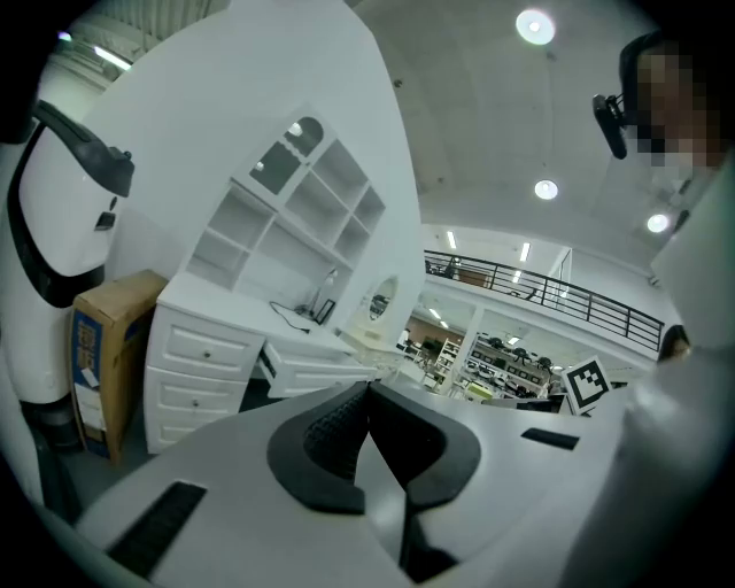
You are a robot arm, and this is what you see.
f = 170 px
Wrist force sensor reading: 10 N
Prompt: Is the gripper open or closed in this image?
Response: Closed or nearly closed

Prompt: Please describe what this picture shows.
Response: A fisheye view past a black-fingered gripper shows a bright indoor space with white furniture, a cardboard box, part of a white robot and a railed upper level in the background.

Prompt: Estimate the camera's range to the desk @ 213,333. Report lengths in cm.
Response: 46

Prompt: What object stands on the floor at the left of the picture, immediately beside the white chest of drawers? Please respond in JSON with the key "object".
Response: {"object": "cardboard box"}

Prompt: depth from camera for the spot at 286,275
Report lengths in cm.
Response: 120

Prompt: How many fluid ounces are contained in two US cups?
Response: Two US cups contain 16 US fluid ounces.

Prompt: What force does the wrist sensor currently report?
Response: The wrist sensor reports a force of 10 N.

